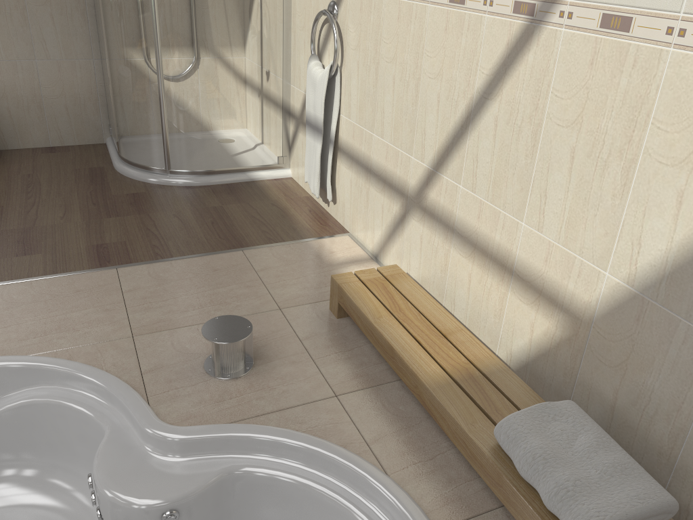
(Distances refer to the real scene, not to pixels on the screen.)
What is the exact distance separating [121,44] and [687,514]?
2.95 m

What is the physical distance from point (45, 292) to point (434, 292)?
139 cm

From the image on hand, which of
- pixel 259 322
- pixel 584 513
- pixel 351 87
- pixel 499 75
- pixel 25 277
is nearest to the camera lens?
pixel 584 513

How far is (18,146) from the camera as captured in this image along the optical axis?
3.54m

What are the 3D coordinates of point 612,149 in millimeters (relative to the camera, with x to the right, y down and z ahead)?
(595, -246, 1341)

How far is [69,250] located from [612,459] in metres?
2.11

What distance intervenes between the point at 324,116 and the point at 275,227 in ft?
1.82

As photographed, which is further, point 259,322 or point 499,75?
point 259,322

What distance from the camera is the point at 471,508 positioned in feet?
4.60

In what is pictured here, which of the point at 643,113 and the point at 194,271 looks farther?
the point at 194,271

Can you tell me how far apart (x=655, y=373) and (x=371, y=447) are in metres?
0.70

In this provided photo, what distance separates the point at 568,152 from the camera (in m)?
1.46

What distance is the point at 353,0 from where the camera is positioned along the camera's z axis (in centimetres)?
238

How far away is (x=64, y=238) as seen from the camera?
8.32 ft

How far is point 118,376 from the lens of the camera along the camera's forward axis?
5.76ft

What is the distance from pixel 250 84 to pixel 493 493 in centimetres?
235

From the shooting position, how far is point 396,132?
2218mm

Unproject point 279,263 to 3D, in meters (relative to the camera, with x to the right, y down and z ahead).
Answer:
(-0.27, 0.02, 2.44)

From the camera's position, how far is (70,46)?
3430 millimetres

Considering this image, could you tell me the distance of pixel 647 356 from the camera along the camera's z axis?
1.34m

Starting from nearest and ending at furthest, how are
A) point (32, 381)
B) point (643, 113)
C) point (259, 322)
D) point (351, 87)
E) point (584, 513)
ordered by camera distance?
point (584, 513) < point (643, 113) < point (32, 381) < point (259, 322) < point (351, 87)

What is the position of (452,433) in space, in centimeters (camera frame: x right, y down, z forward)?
(26, 43, 149)

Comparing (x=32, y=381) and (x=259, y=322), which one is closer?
(x=32, y=381)
